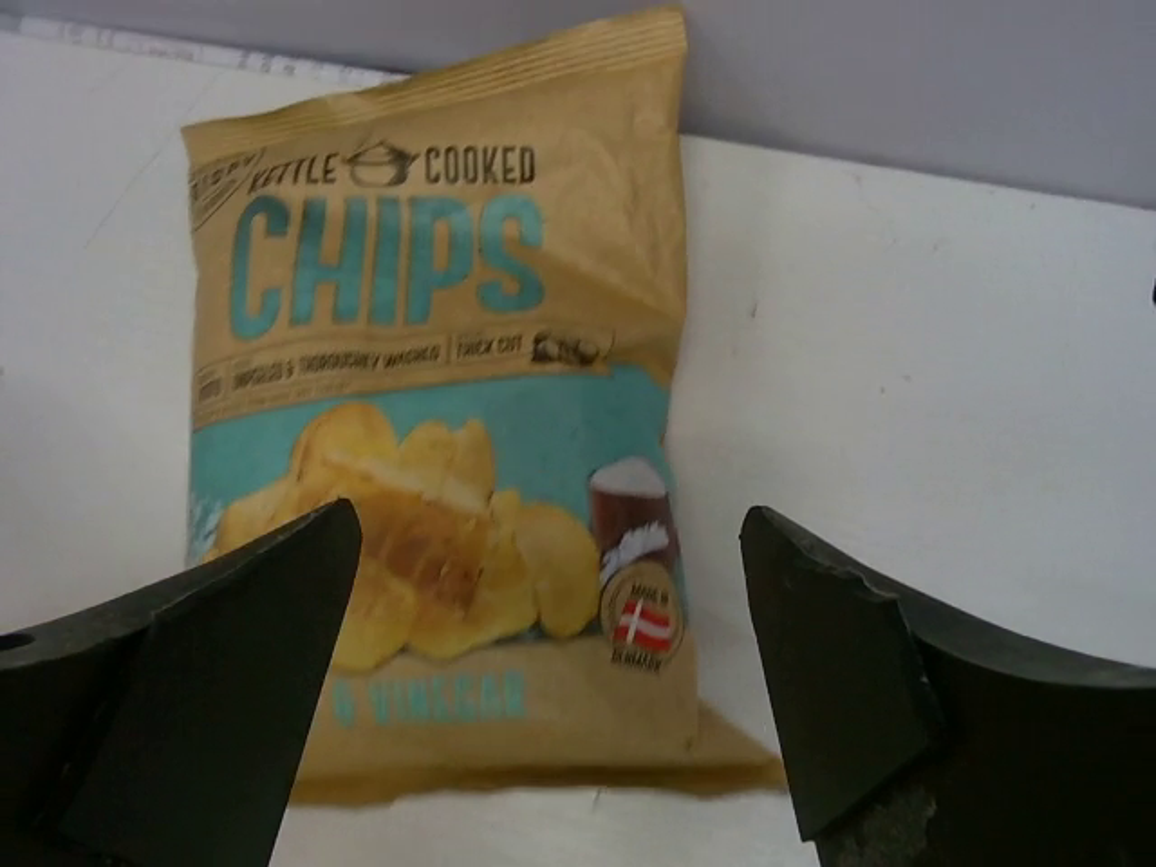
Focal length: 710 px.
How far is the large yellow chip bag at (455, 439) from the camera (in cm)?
23.8
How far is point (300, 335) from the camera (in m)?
0.223
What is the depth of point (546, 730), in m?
0.199
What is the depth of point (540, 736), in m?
0.199
